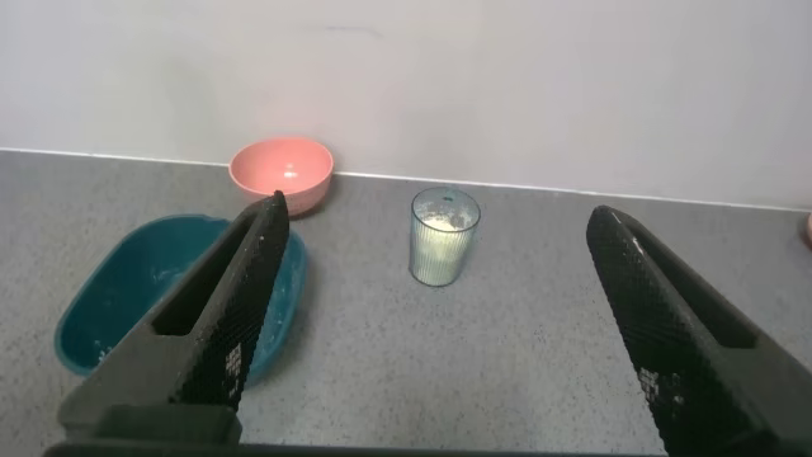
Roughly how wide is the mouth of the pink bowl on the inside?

about 135 millimetres

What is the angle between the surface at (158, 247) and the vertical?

about 15°

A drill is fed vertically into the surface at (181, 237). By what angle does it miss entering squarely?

about 75°

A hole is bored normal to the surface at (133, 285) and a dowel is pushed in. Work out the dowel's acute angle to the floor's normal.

about 76°

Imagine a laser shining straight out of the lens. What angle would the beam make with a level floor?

about 42°

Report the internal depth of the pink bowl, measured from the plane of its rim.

about 59 millimetres

